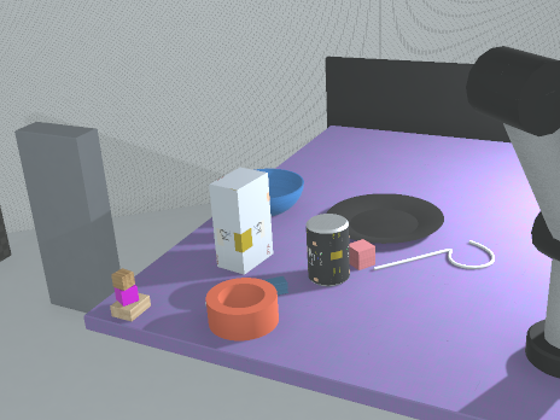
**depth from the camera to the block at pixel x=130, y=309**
Around 1.24 m.

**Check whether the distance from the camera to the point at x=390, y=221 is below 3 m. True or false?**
True.

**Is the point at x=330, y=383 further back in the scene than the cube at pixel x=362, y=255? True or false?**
False.

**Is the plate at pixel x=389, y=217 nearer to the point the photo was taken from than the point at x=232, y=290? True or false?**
False.

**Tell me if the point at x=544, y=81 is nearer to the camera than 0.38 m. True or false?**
False.

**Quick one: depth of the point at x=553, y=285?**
Around 1.03 m.

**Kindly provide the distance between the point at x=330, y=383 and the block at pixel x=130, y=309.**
Around 0.37 m.

